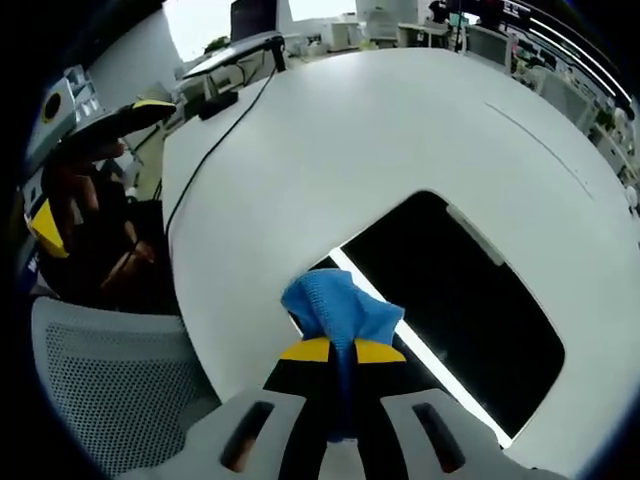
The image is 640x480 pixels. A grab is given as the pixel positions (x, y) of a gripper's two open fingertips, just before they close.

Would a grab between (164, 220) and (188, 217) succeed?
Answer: Yes

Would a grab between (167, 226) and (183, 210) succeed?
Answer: No

